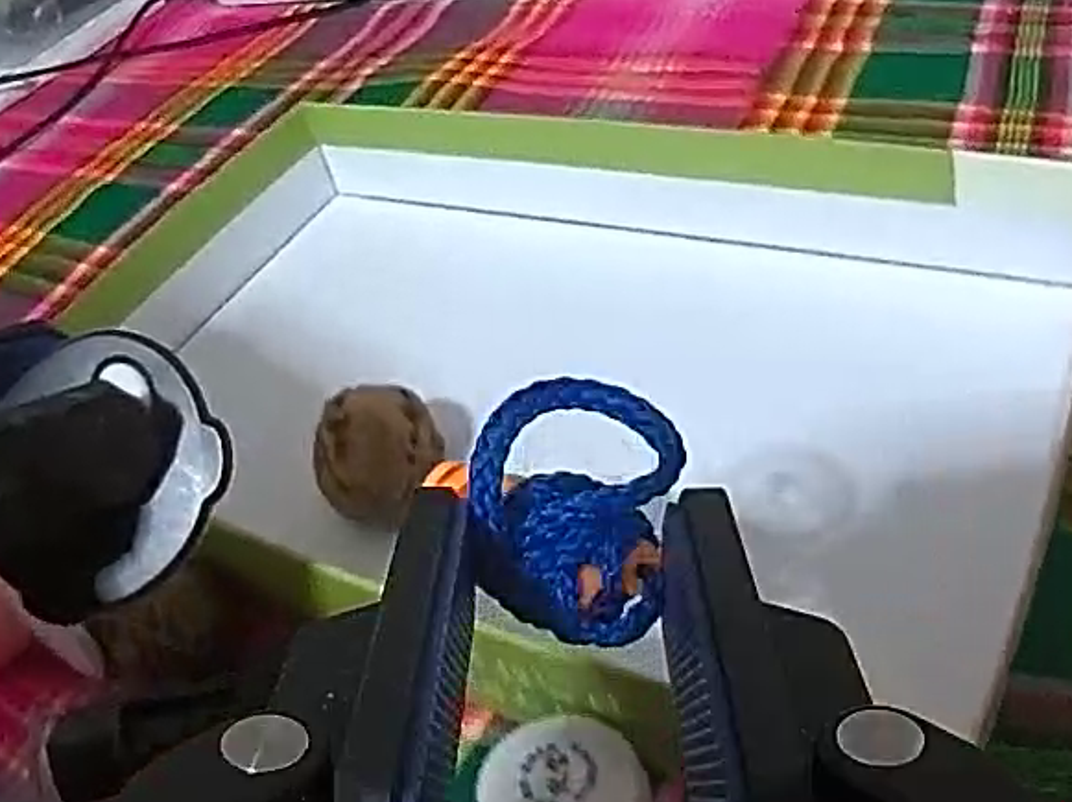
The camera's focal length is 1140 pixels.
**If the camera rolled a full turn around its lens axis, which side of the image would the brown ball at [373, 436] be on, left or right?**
left

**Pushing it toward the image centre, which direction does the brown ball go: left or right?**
right

